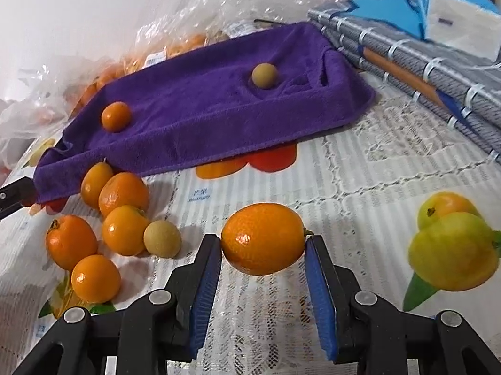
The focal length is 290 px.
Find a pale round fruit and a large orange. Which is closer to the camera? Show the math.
Pale round fruit: at (162, 239), depth: about 16.3 cm
Large orange: at (263, 236), depth: about 10.8 cm
Comparison: 10.8 < 16.3
Closer: large orange
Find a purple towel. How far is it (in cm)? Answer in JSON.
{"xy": [193, 128], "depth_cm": 21.7}
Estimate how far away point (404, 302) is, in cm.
11.2
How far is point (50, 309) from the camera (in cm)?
15.5
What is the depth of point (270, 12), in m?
0.402
